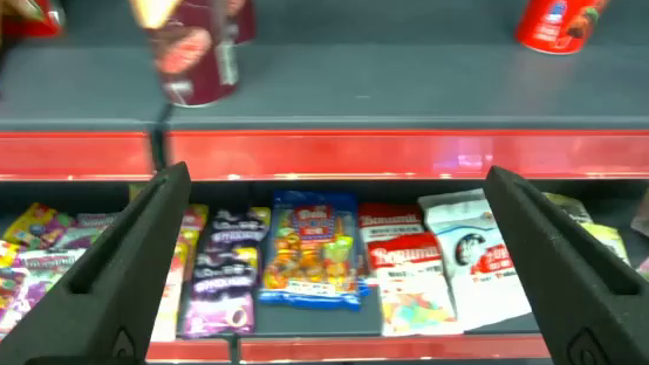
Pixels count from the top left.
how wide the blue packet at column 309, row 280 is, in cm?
15.4cm
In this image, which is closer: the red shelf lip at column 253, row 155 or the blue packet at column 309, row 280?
the red shelf lip
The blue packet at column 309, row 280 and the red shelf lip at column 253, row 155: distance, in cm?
37.2cm
